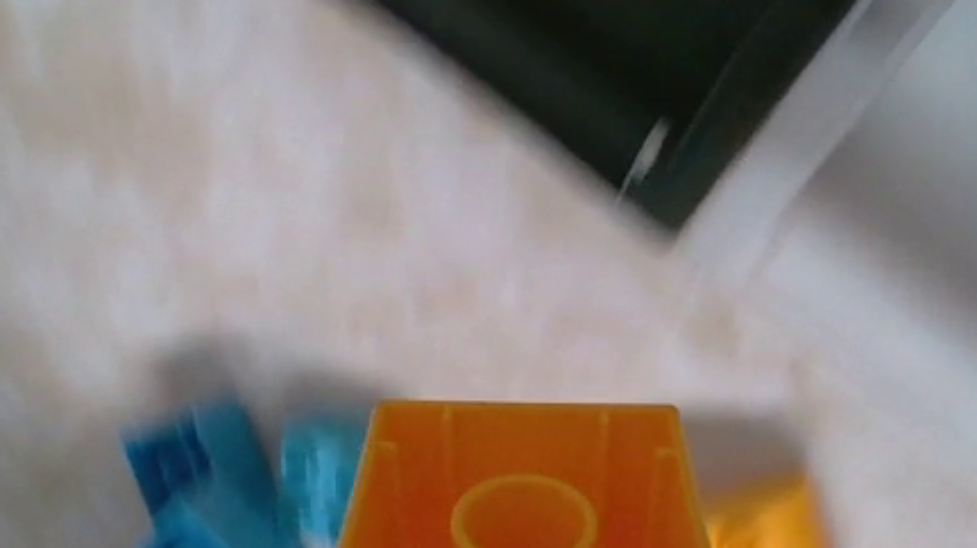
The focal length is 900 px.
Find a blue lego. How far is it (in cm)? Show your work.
Location: (325, 442)
Edge pixels: (301, 526), (329, 416)
Size in pixels = √((329 - 301)² + (526 - 416)²) = 114 px
True size ≈ 3.1 cm
Depth = focal length · true size / size in pixels = 900 · 3.1 / 114 = 24.5 cm
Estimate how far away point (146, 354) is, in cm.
28.5
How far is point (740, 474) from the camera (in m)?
0.227
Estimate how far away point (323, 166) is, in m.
0.249
